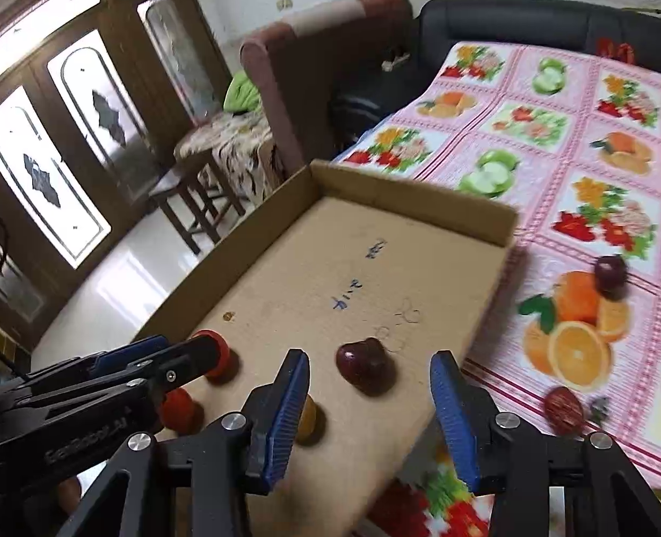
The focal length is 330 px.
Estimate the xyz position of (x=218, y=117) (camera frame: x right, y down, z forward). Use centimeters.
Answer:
(-95.2, -123.4, 241.9)

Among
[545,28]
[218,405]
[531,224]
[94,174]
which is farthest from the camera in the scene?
[94,174]

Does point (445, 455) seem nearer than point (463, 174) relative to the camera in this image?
Yes

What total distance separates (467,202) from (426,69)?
145.1 centimetres

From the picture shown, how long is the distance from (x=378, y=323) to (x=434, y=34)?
1567 mm

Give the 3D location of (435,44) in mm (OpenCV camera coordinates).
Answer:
(459, -1054, 1233)

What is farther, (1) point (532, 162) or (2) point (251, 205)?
(2) point (251, 205)

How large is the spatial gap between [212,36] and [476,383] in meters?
3.477

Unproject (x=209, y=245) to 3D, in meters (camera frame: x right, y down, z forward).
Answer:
(-0.711, -0.136, 1.850)

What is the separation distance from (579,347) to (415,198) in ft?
0.544

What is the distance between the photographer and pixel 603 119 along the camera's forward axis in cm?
27.5

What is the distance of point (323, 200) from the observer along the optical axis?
1.072ft

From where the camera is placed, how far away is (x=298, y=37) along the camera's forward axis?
3.457ft

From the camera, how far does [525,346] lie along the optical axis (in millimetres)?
173

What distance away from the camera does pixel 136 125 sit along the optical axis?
2.336 meters

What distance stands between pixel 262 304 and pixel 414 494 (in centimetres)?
17.6

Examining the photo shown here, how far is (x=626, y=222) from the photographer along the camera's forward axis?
19.2 cm

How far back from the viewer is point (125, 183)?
247.0cm

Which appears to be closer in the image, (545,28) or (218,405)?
(218,405)

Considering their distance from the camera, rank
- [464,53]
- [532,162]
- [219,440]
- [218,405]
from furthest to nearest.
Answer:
1. [464,53]
2. [532,162]
3. [218,405]
4. [219,440]

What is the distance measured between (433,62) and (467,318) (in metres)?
1.531

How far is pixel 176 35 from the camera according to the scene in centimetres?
221.1

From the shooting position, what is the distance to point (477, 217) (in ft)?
0.732
